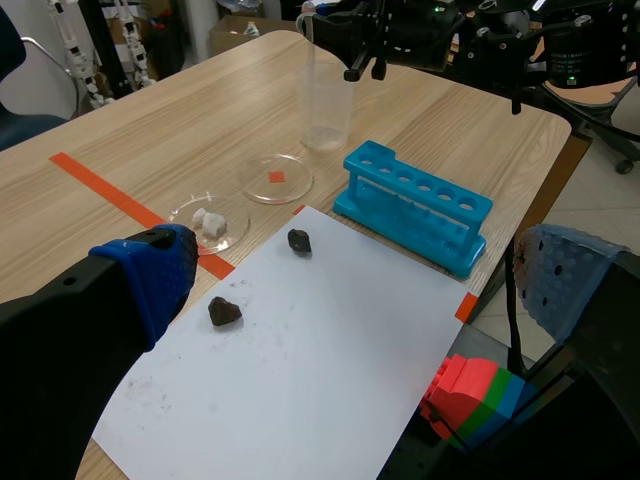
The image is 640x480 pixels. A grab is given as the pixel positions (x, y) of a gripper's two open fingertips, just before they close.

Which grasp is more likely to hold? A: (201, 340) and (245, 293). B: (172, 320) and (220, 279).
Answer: A

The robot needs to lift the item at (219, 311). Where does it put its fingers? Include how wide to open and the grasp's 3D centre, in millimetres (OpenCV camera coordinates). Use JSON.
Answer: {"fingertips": [[193, 305], [258, 324]], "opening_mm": 65, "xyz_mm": [-89, 62, 357]}

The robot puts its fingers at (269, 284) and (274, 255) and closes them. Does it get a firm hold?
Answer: No

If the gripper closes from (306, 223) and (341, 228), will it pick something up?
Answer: No

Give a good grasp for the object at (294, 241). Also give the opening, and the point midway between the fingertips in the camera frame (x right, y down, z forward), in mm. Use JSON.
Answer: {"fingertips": [[281, 242], [317, 245]], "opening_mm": 39, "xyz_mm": [-25, -3, 418]}

